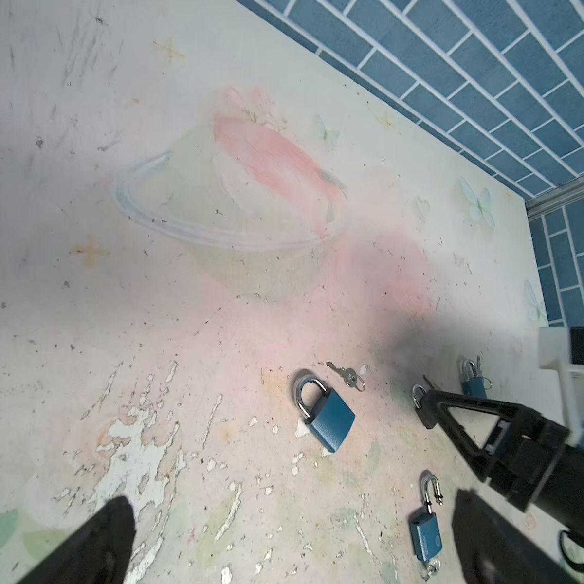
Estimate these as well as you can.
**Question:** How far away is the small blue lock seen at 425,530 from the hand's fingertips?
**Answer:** 35 centimetres

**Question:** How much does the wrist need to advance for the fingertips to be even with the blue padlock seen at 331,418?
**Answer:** 18 centimetres

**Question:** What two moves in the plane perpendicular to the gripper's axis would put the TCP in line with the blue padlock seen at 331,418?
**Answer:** 4 centimetres to the right / 14 centimetres down

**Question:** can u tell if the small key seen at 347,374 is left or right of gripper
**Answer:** right

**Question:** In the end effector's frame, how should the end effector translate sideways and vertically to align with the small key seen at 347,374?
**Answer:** 7 centimetres to the right / 13 centimetres down

